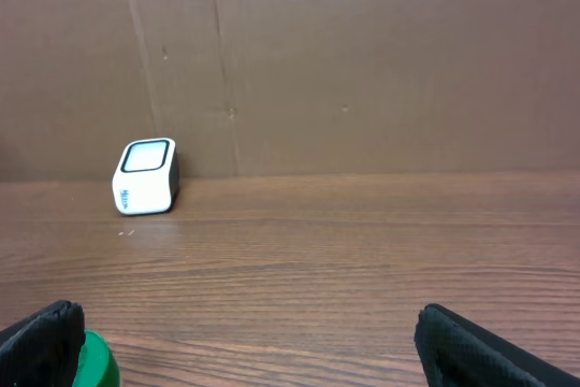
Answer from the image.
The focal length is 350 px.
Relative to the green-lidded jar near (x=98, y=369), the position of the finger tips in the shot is higher.
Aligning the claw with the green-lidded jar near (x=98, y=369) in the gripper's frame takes 3.6 inches left and 4.3 inches down.
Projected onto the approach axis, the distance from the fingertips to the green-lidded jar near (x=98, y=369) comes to 2.7 inches.
